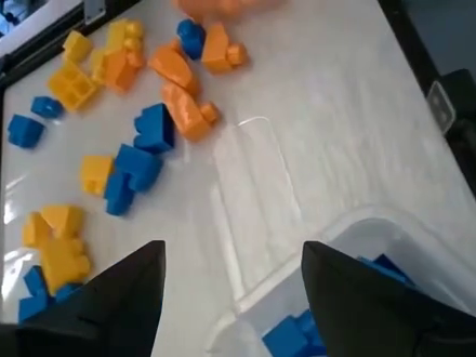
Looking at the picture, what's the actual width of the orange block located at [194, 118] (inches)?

Approx. 1.9 inches.

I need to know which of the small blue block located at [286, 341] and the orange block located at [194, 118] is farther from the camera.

The orange block.

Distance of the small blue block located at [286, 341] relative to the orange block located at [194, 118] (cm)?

Approx. 29.6 centimeters.

